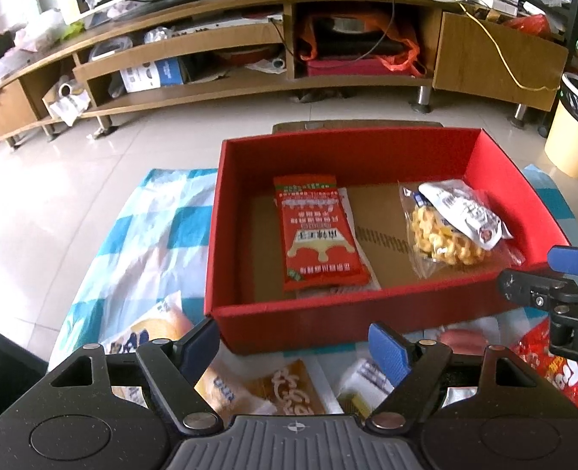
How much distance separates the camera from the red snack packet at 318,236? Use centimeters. 25.1
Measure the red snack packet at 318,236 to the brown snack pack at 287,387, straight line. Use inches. 4.6
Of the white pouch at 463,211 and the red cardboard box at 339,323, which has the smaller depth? red cardboard box
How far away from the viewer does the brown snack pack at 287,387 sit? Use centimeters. 18.6
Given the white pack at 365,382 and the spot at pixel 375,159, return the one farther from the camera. spot at pixel 375,159
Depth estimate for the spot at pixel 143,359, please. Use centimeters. 8.3
